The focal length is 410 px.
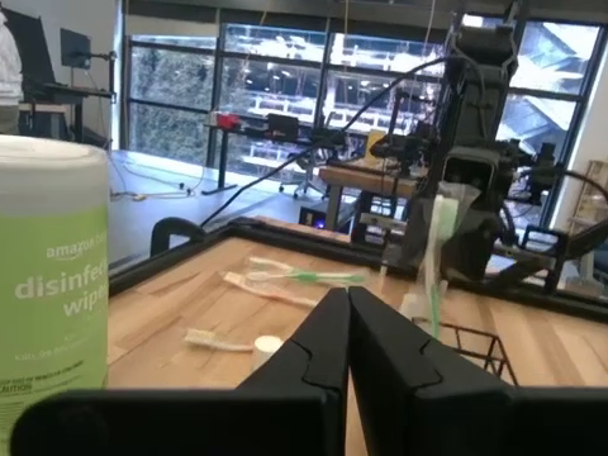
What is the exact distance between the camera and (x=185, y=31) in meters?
4.816

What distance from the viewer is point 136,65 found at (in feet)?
16.712

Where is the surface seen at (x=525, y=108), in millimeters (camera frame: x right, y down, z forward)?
(2217, -1200, 4043)

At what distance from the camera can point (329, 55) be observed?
4.386 metres

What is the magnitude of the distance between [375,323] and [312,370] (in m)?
0.023

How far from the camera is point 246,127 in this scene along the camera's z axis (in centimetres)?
431.5

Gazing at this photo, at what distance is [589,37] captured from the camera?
3704 millimetres

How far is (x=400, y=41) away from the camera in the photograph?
416.1 centimetres

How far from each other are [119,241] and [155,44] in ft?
9.937

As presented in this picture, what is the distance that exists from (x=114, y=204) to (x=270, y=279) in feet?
12.059

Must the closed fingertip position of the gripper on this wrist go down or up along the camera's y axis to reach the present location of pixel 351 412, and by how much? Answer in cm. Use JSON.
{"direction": "down", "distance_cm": 15.1}

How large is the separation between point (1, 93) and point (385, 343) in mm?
3078

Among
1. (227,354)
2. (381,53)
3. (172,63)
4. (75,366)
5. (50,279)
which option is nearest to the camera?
(50,279)

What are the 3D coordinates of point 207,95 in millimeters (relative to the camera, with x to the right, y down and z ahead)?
(-1144, -1567, 4885)

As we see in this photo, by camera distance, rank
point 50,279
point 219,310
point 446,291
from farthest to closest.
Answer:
point 446,291 > point 219,310 > point 50,279

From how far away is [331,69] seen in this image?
4419 mm

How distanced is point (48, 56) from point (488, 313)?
428.0cm

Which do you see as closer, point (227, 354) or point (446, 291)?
point (227, 354)

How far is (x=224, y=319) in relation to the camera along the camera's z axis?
1.676ft

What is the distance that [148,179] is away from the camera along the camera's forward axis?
468.9 cm

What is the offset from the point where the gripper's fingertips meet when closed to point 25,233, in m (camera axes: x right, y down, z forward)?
(-0.166, -0.017, 0.118)

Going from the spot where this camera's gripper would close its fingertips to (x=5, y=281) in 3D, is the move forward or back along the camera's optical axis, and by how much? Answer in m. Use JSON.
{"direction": "forward", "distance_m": 0.120}

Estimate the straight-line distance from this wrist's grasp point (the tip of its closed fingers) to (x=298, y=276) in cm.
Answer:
54.9

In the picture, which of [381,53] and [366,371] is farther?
[381,53]

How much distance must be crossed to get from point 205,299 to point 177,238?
22.4 cm

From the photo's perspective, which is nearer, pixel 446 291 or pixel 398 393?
pixel 398 393

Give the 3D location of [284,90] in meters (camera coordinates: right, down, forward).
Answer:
(-0.217, -1.538, 4.606)
